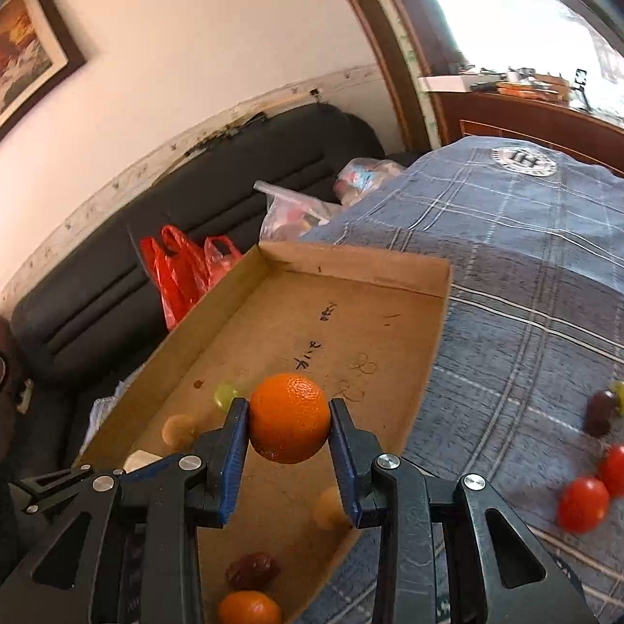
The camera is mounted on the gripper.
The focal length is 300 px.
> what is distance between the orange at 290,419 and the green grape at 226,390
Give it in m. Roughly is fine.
roughly 0.12 m
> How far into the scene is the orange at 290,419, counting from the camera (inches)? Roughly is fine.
It's 4 in away.
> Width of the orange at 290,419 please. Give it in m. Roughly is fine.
Approximately 0.03 m.
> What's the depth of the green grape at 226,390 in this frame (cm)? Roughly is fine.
21 cm, roughly.
